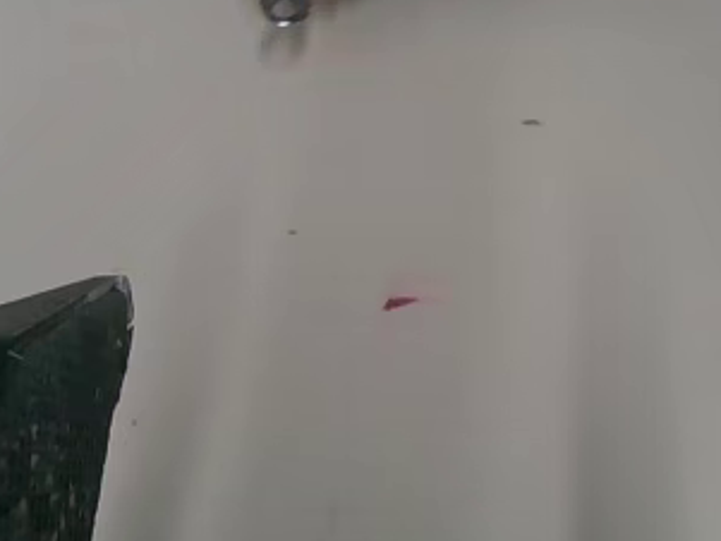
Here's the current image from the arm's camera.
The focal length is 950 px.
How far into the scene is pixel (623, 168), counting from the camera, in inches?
Depth: 8.3 inches.
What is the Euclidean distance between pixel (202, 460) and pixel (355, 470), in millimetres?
The distance is about 29 millimetres.
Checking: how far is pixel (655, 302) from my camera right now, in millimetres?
That's 192 millimetres.
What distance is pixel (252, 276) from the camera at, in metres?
I'd estimate 0.204 metres.
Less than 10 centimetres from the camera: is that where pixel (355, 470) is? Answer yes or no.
No
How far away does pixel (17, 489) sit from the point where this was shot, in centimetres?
Its depth is about 7.3 centimetres.
